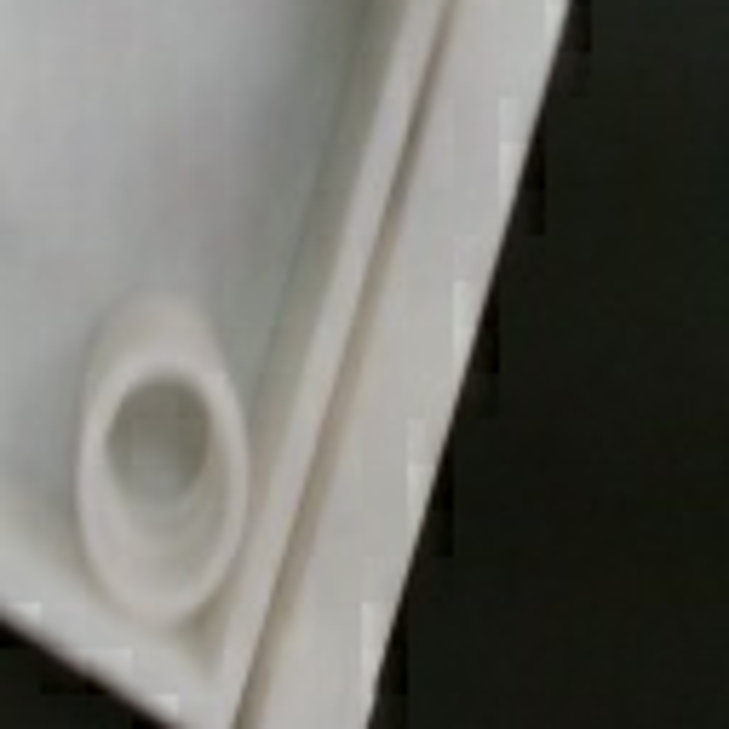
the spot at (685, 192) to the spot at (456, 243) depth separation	1.7 inches
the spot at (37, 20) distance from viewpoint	7.1 inches
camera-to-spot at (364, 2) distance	7.6 inches
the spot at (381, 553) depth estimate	7.4 inches
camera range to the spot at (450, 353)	7.3 inches
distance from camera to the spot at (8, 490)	7.4 inches
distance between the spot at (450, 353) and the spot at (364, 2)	1.8 inches
